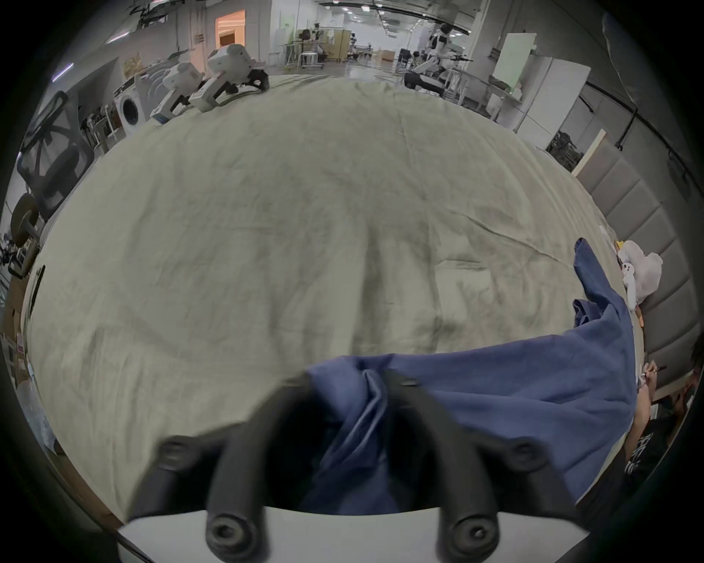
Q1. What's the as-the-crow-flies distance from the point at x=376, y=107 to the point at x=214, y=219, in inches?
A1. Around 14.9 inches.

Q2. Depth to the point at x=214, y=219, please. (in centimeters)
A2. That's 14.3 centimeters.

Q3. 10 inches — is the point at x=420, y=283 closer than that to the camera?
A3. Yes.

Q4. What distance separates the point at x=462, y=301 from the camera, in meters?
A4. Somewhere near 0.136 meters.

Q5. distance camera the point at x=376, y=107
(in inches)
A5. I'd estimate 12.5 inches.

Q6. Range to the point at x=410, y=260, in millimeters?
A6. Around 145 millimeters.

